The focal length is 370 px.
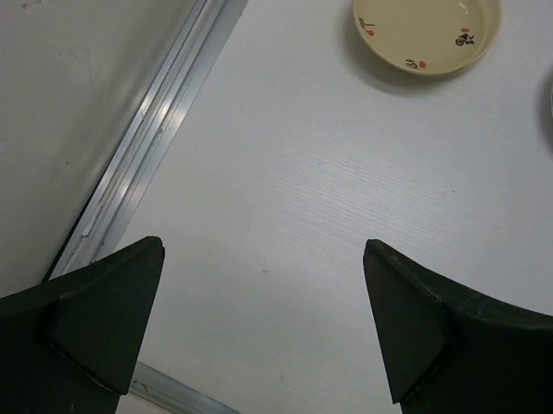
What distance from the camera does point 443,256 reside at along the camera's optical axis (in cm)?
37.5

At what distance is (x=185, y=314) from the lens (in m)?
0.369

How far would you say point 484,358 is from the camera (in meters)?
0.063

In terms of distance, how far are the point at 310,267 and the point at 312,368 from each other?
0.322 ft

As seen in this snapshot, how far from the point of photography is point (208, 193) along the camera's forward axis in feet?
1.284

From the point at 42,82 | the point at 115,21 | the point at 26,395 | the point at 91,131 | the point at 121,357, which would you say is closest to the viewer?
the point at 26,395

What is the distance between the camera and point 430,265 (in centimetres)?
37.3

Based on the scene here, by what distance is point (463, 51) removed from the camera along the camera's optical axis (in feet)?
1.324

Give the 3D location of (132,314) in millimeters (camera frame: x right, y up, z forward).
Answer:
(-48, -36, 121)

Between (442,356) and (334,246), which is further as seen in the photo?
(334,246)

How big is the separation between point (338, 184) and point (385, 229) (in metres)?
0.068

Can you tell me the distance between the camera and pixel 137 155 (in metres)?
0.406

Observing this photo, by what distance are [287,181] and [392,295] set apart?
11.23 inches

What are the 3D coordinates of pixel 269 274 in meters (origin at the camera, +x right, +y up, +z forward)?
(-0.007, -0.069, 0.374)

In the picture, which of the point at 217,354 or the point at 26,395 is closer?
the point at 26,395

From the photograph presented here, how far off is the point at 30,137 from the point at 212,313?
0.232m

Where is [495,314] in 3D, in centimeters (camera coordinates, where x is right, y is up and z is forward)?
(4.3, -2.1, 7.2)

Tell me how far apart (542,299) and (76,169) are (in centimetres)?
50.3

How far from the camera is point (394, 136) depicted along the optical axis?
400mm

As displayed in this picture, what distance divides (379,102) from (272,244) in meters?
0.198

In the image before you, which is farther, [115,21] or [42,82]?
[115,21]

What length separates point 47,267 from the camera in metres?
0.403

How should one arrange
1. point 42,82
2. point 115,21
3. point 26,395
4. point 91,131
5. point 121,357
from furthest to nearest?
point 91,131 > point 115,21 > point 42,82 > point 121,357 > point 26,395
